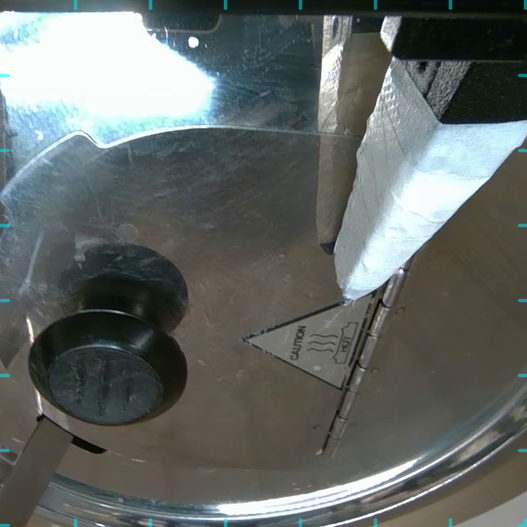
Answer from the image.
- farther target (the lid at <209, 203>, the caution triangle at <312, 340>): The caution triangle
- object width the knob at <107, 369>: 4.4 cm
